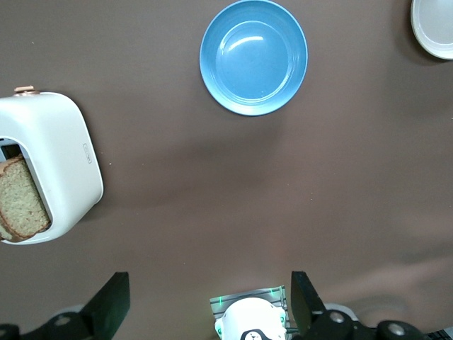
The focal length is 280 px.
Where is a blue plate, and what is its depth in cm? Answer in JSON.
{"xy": [253, 53], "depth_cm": 51.1}
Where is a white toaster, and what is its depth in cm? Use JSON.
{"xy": [44, 123], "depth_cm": 40.1}
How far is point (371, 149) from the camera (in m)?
0.60
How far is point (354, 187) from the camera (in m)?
0.63
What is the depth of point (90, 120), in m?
0.53
